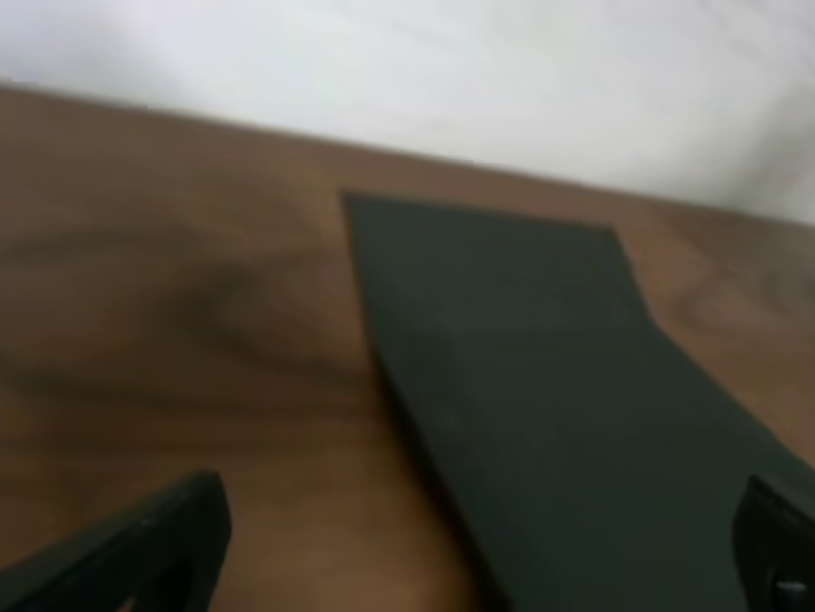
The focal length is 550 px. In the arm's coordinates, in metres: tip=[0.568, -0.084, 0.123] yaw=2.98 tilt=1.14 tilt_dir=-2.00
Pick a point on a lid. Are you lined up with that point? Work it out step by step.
Lid: pixel (559, 374)
Going straight down, the gripper lands at: (279, 591)
Gap right in the image ≈ 0.124 m
Gap up in the image ≈ 0.114 m
Image right, in the arm's axes = (cos(yaw), sin(yaw)) = (cos(2.98), sin(2.98)) = (-0.987, 0.161)
Image up, in the arm's axes = (-sin(yaw), cos(yaw)) = (-0.161, -0.987)
Move = gap right × image right + gap up × image up = 0.124 × (-0.987, 0.161) + 0.114 × (-0.161, -0.987) = (-0.141, -0.093) m
Target = tip + move = (0.568, -0.084) + (-0.141, -0.093) = (0.427, -0.177) m
Distance to move = √((-0.141)² + (-0.093)²) = 0.169 m
Lined up (within 0.02 m)? 0.169 ≥ 0.02, so no
